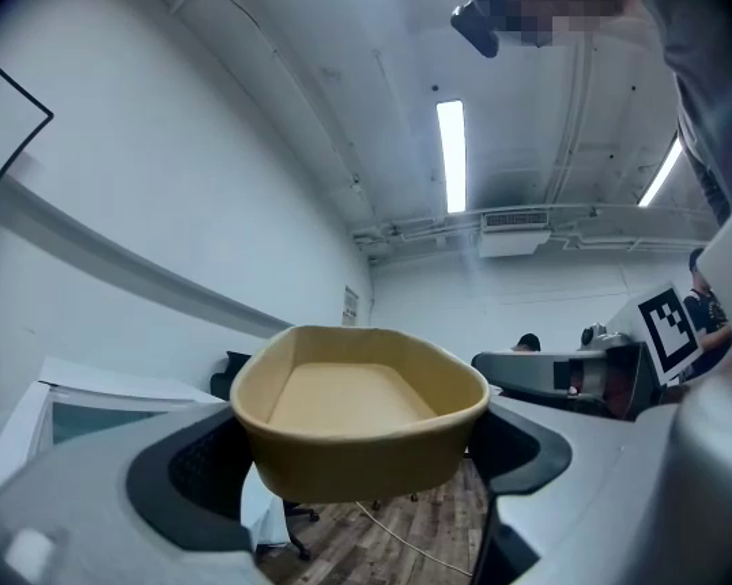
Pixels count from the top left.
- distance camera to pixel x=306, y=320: 75 inches
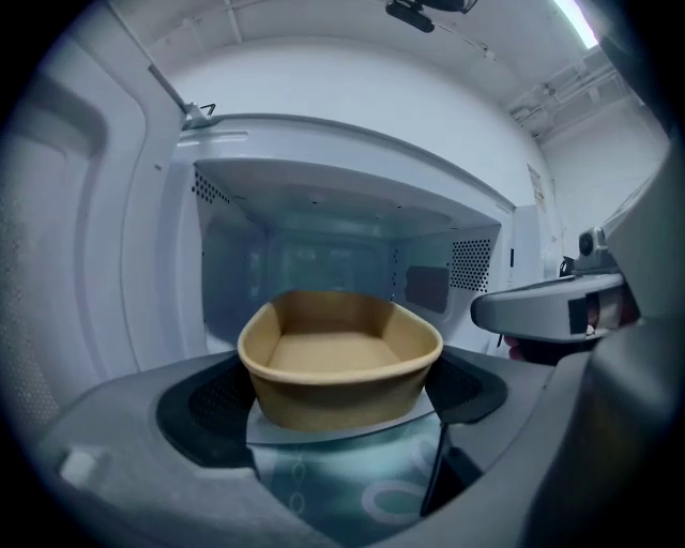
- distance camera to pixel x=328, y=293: 8 inches
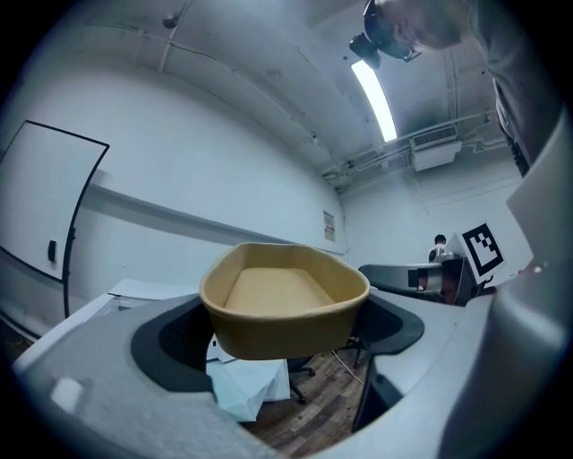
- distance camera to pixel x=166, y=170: 33 inches
